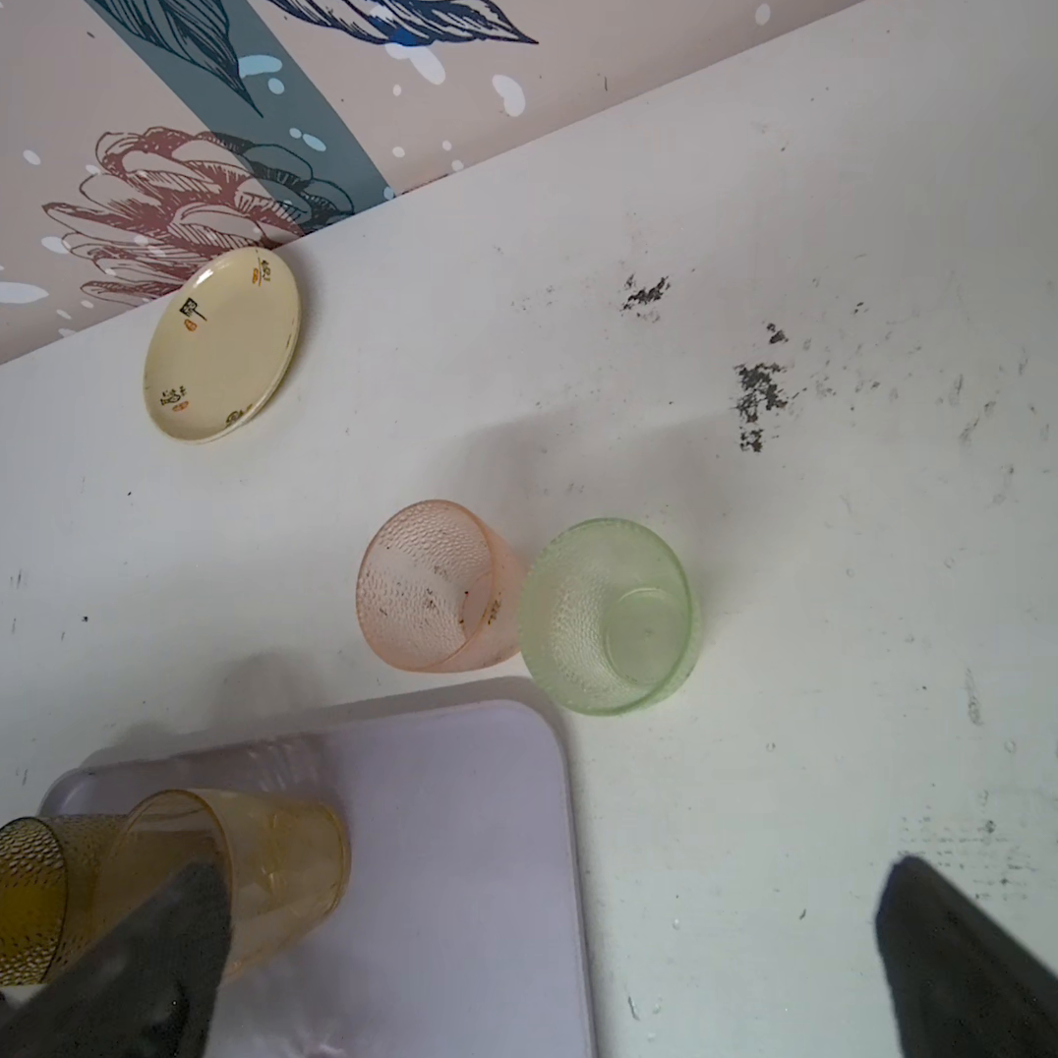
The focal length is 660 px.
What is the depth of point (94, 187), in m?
0.492
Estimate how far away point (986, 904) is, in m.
0.256
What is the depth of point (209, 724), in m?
0.424
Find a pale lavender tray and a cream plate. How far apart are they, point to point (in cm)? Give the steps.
Pale lavender tray: at (431, 995), depth ≈ 32.4 cm
Cream plate: at (220, 352), depth ≈ 51.5 cm
Gap across the image ≈ 39.2 cm
Depth gap = 51.5 - 32.4 = 19.1 cm
Straight-line distance = √(gap across the image² + depth gap²) = √(39.2² + 19.1²) = 43.6 cm
